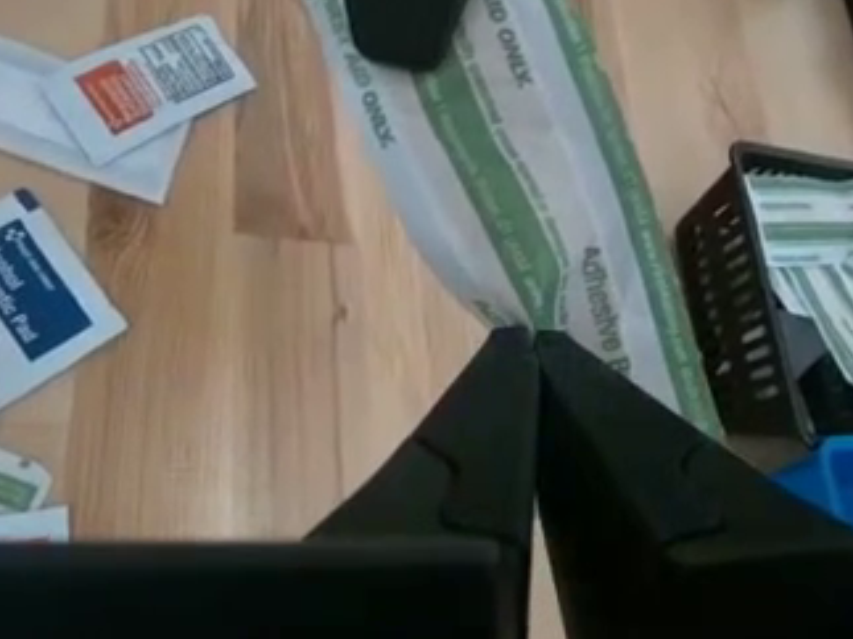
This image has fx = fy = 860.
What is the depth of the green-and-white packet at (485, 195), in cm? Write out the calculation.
True span ≈ 3.2 cm
Endpoints: (407, 227), (631, 137)
Span in the image = √((631 − 407)² + (227 − 137)²) = 241 px
Distance = focal length × true span ÷ span in the image = 860 × 3.2 ÷ 241 = 11.4 cm
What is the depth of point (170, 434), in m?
0.239
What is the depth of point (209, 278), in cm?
26.1
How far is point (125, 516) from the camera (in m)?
0.226
